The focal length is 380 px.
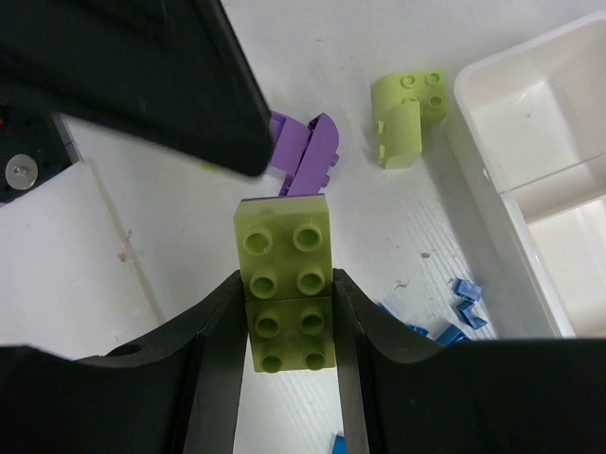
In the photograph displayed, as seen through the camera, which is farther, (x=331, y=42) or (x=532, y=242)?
(x=331, y=42)

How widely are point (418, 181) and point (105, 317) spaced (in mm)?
265

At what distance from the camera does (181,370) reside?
6.7cm

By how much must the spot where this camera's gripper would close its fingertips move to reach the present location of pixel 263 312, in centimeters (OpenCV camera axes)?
(-0.9, 0.9, -2.1)

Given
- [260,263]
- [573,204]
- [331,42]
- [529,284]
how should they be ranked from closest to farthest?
[260,263]
[529,284]
[573,204]
[331,42]

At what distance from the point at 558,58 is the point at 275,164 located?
0.19 meters

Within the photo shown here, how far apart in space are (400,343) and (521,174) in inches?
9.12

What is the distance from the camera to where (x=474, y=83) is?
0.732 ft

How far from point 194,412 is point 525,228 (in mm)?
193

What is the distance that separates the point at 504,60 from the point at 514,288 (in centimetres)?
14.7

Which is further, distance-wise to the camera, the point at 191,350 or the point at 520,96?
the point at 520,96

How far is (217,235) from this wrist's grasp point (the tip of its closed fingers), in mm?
153

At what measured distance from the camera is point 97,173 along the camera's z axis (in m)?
0.30

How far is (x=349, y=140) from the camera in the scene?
0.28m

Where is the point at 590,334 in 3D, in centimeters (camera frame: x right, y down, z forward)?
(18.8, 6.9, 24.4)

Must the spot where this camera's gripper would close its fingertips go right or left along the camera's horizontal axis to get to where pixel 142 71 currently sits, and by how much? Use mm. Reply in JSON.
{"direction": "left", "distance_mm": 30}

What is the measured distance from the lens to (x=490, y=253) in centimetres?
25.9

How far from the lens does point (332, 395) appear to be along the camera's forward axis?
271 mm

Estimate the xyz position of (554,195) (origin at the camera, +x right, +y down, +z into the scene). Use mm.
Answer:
(170, -23, 252)

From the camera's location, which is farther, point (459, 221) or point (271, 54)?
point (271, 54)

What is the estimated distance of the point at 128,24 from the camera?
3.04 inches

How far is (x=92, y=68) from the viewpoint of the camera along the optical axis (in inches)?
3.09

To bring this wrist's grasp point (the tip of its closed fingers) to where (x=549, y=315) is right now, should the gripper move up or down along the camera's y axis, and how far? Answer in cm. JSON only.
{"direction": "down", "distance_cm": 2.8}

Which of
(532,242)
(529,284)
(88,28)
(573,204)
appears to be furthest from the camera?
(573,204)

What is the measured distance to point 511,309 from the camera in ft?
0.84

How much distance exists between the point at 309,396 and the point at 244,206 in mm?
195

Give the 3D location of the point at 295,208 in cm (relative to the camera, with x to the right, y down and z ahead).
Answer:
(-0.3, -0.7, 12.5)
